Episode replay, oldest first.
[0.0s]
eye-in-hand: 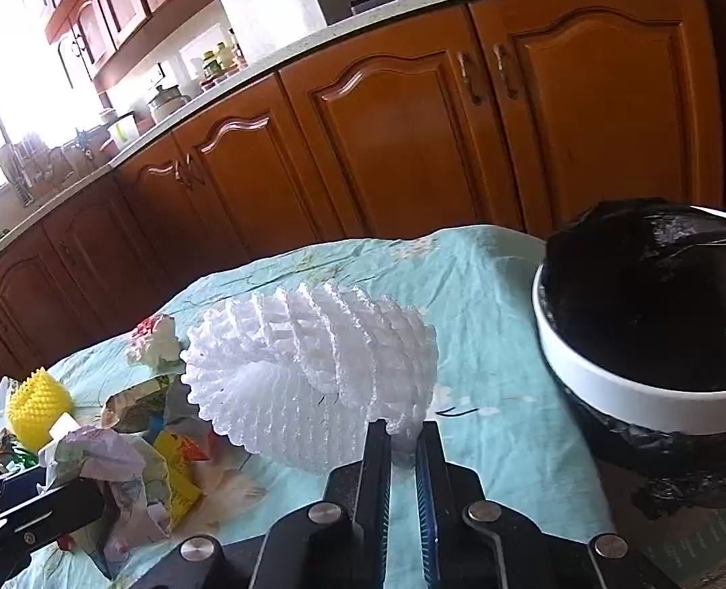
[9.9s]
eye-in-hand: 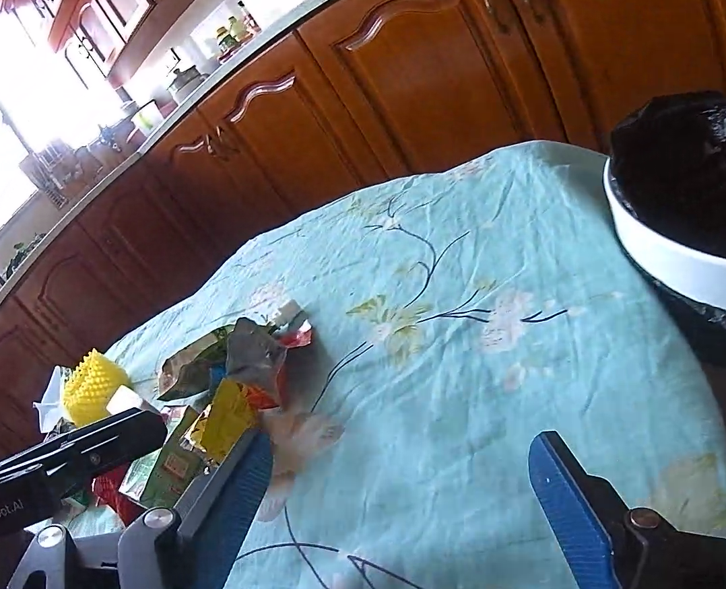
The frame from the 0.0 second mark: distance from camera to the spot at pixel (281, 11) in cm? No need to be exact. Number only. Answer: 103
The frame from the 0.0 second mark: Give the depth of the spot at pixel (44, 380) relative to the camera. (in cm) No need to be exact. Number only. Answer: 41
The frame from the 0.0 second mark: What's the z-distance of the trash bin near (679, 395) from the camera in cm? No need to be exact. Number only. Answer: 14
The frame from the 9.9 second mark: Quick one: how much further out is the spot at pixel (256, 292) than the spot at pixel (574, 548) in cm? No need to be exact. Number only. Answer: 37
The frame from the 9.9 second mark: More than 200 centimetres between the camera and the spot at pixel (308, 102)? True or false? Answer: false
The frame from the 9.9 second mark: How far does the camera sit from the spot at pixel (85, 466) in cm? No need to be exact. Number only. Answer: 14
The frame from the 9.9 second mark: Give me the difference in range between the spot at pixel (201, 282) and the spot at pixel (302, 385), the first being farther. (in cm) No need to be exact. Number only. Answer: 128
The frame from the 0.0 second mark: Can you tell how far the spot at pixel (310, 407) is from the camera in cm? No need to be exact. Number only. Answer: 13
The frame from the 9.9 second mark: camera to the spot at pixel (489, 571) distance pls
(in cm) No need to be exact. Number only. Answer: 12
